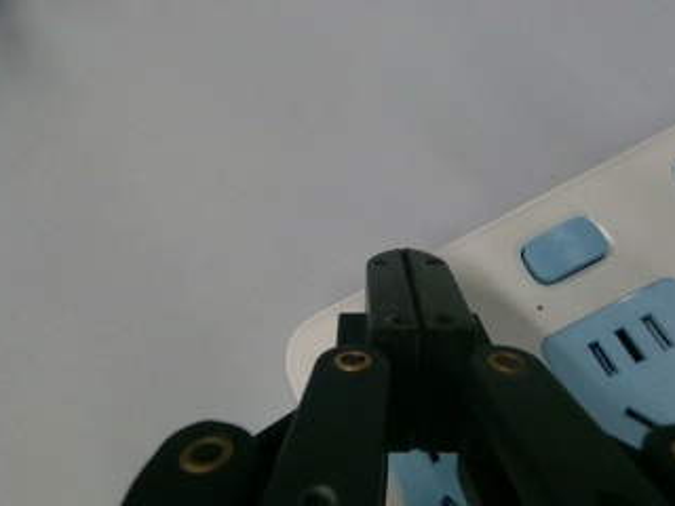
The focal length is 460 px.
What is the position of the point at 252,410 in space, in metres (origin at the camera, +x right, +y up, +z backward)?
(-0.027, -0.050, -0.146)

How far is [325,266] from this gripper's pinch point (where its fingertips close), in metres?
0.046

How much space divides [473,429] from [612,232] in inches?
2.60

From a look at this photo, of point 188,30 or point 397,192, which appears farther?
point 188,30

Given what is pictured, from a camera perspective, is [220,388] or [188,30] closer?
[220,388]

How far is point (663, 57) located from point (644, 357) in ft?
0.350

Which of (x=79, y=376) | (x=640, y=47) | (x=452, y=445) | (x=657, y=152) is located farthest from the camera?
(x=79, y=376)

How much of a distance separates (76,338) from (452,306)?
0.507 feet

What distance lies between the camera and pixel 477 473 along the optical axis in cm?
6.4

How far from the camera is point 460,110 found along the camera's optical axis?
0.520 ft

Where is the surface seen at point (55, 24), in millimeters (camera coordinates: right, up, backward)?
(-150, 122, -249)

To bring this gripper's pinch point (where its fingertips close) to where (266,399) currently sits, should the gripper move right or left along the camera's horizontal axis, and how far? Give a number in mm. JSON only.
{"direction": "left", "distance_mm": 36}

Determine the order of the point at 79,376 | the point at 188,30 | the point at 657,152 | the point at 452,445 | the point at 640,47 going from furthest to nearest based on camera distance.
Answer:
the point at 188,30 → the point at 79,376 → the point at 640,47 → the point at 657,152 → the point at 452,445

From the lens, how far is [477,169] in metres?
0.149

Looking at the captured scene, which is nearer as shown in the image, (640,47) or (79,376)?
(640,47)

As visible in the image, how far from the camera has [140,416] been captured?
157mm

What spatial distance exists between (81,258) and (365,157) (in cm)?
12.2

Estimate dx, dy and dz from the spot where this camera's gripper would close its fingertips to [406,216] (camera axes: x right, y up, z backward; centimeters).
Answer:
(0.9, 1.9, -4.0)

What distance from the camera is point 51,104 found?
227 mm

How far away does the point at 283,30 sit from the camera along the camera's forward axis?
0.646 ft

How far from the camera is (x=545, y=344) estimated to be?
0.330 ft

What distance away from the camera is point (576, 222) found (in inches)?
4.19

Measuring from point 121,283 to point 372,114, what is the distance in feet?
0.376

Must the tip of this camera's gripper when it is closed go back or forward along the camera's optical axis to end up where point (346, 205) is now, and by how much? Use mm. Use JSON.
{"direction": "forward", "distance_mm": 48}

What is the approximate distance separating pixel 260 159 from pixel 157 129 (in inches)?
2.18

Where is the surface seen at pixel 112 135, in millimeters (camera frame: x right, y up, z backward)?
(-100, 52, -207)

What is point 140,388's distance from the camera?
0.527ft
